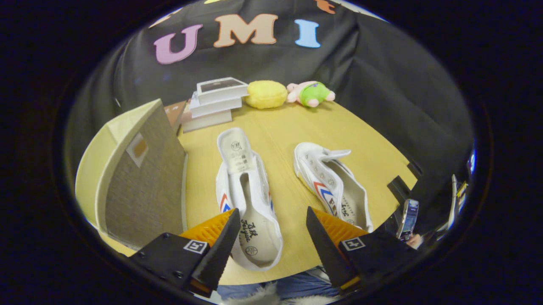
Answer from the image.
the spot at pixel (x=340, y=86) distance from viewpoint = 87.2 centimeters.
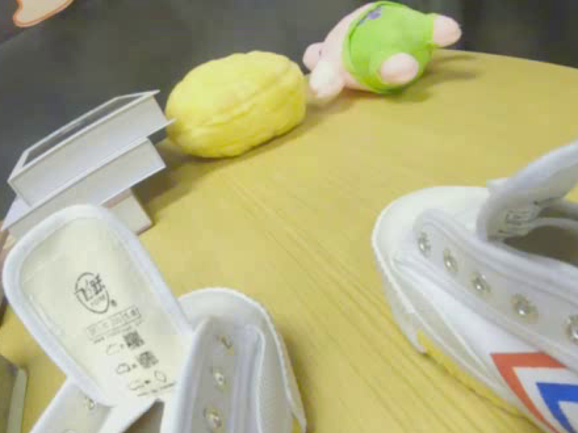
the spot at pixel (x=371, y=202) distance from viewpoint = 29.6 centimeters.
